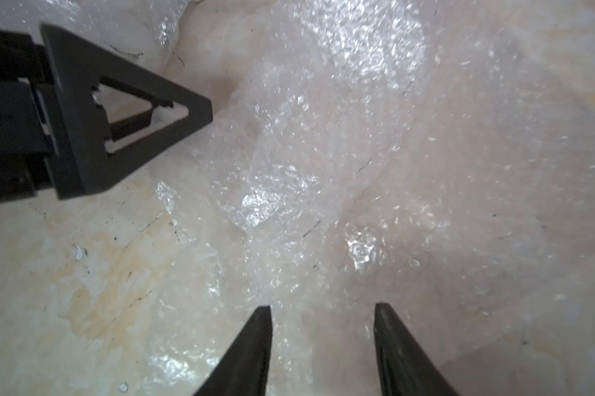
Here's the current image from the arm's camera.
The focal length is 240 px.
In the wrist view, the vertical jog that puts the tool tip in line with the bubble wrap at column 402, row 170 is 1.0 in up.
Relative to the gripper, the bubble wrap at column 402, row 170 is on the right.
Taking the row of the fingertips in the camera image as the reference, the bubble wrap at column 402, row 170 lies above it.
